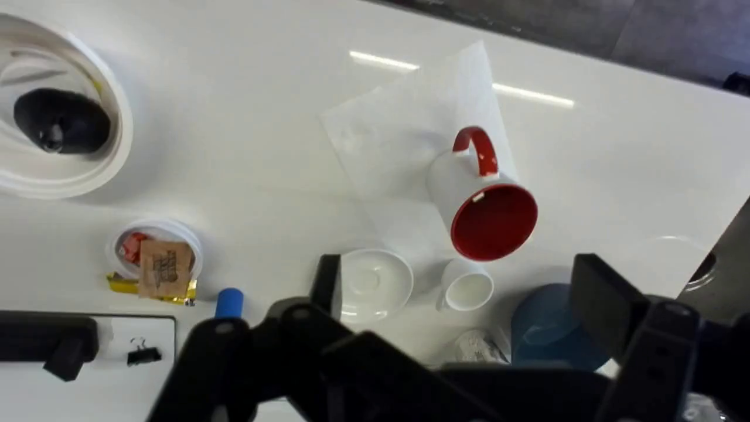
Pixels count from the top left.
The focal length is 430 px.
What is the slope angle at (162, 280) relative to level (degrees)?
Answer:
27 deg
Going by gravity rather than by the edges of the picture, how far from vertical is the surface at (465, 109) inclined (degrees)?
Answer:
90 deg
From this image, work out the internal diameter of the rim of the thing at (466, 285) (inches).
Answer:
2.3 inches
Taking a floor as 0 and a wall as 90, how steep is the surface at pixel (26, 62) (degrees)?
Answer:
4 deg
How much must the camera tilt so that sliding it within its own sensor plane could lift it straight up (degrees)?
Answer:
58 deg
